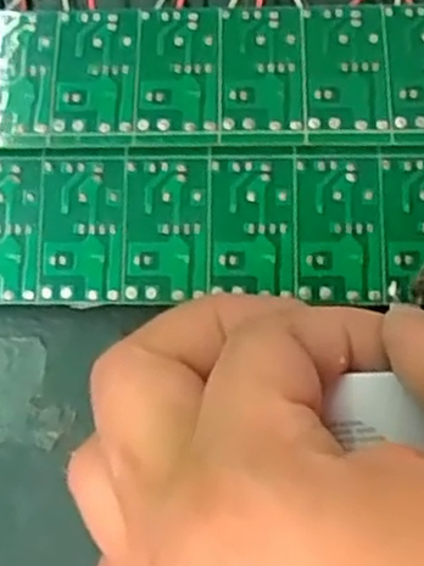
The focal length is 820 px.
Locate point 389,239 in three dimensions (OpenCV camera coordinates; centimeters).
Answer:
(4.1, -1.0, 19.0)

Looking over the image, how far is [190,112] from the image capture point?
0.192m

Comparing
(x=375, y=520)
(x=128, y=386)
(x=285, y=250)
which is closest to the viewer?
(x=375, y=520)

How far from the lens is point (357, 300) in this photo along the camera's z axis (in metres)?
0.189

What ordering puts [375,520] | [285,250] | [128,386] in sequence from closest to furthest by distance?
[375,520], [128,386], [285,250]

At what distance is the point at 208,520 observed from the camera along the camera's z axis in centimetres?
13.2

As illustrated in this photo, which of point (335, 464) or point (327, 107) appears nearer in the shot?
point (335, 464)

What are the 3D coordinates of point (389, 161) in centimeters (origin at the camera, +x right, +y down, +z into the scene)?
(4.2, -2.9, 19.1)

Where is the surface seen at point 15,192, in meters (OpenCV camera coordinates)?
(-0.047, -0.022, 0.198)

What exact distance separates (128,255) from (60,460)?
5.1 cm

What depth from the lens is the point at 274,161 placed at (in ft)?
0.634

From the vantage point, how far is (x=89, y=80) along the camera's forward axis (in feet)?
0.645

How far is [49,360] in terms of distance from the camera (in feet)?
0.670

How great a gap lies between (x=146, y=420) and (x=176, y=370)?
0.013 metres

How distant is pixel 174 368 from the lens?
0.167m

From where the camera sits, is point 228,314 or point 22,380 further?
point 22,380

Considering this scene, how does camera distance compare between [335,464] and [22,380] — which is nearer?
[335,464]

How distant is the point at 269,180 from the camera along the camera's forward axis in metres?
0.193

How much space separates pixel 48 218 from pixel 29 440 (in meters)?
0.053

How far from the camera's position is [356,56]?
195 mm

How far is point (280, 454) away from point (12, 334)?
0.095 meters
